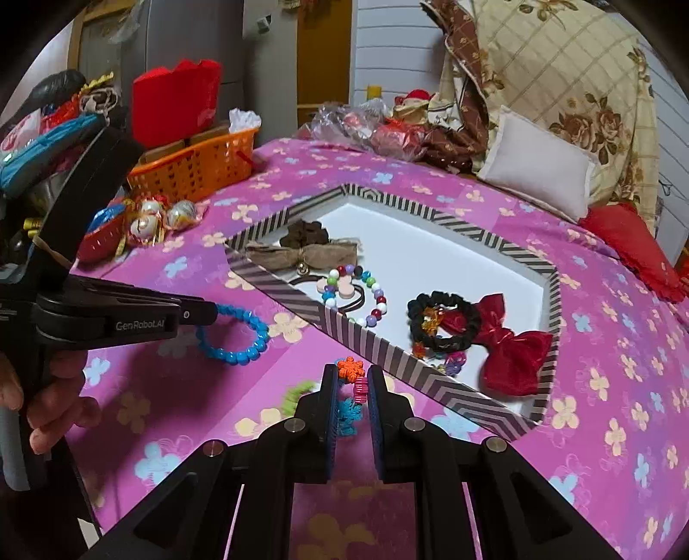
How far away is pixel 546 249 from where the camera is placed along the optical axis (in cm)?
35.7

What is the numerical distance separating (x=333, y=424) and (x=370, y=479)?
9.3cm

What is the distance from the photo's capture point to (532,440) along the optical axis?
0.489 feet

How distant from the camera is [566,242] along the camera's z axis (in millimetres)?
380

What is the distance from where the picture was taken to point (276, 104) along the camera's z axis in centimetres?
118.2

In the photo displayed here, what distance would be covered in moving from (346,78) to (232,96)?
1.879 feet

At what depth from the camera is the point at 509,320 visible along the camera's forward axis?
236mm

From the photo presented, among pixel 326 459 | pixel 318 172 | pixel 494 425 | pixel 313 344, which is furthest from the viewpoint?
pixel 318 172

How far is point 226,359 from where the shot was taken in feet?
0.645

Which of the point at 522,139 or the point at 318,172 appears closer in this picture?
the point at 318,172

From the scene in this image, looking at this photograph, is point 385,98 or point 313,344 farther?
point 385,98

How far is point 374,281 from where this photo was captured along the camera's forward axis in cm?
25.8

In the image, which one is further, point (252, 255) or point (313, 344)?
point (252, 255)

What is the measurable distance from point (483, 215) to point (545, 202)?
489 millimetres

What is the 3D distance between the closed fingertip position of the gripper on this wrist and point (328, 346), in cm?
8.7

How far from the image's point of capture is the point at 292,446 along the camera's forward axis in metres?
0.068

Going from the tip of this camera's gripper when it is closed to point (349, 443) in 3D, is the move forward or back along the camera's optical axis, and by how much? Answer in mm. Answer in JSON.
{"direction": "forward", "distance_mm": 28}

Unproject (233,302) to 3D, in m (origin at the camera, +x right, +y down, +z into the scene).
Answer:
(-0.112, -0.004, 0.247)

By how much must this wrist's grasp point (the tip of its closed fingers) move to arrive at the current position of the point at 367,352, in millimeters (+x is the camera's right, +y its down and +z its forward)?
(15, -2, 66)

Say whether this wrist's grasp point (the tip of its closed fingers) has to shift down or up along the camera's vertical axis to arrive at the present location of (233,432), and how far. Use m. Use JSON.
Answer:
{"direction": "down", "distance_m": 0.051}

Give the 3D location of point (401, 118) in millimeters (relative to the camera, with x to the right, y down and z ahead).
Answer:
(209, -715, 814)

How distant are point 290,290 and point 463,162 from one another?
81.2cm

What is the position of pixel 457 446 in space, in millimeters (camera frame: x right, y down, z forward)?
(34, 43, 68)

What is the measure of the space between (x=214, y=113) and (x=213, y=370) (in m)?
0.570

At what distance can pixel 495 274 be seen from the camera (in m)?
0.288

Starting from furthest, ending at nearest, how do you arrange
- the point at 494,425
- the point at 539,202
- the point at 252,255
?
the point at 539,202 → the point at 252,255 → the point at 494,425

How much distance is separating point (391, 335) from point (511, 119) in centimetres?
100.5
